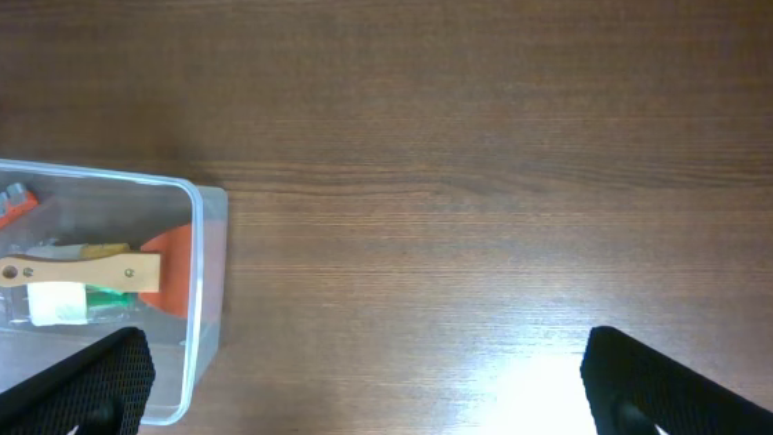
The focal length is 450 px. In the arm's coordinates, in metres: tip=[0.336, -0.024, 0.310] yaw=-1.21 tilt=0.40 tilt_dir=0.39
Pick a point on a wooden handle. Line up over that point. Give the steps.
Wooden handle: at (123, 271)
Where the gripper would land: (367, 214)
Offset right in the picture ≈ -0.211 m
Offset up in the picture ≈ -0.047 m
Picture right, in the arm's axes = (cos(yaw), sin(yaw)) = (cos(-1.21), sin(-1.21)) = (0.353, -0.936)
Picture up, in the arm's axes = (-sin(yaw), cos(yaw)) = (0.936, 0.353)
Move = offset right × picture right + offset up × picture up = -0.211 × (0.353, -0.936) + (-0.047) × (0.936, 0.353) = (-0.118, 0.181) m
New position = tip + move = (0.336, -0.024) + (-0.118, 0.181) = (0.218, 0.157) m
Distance to move = √((-0.118)² + 0.181²) = 0.216 m
Lined up before the move (within 0.02 m)? 0.216 ≥ 0.02, so no
